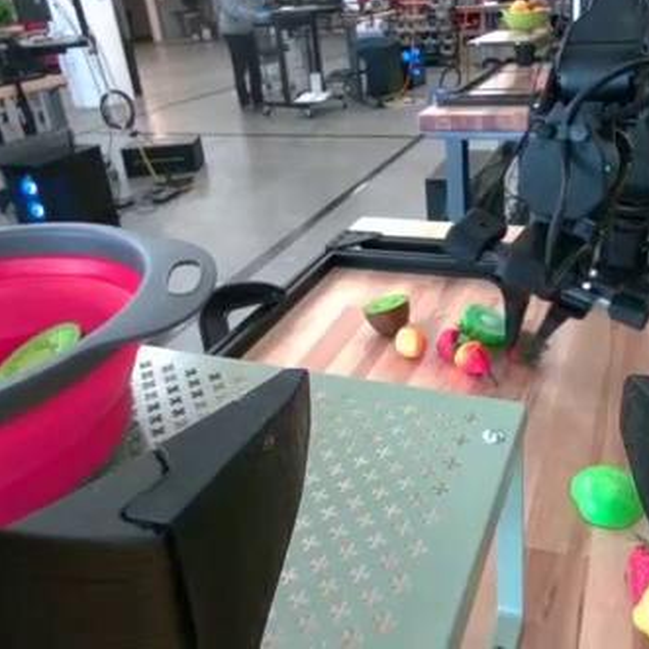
For horizontal centring in the image, the green fruit @ (602, 493) has to move to the left.
With the camera unmoved, the horizontal direction the red strawberry @ (646, 563) must move in to be centred is left.
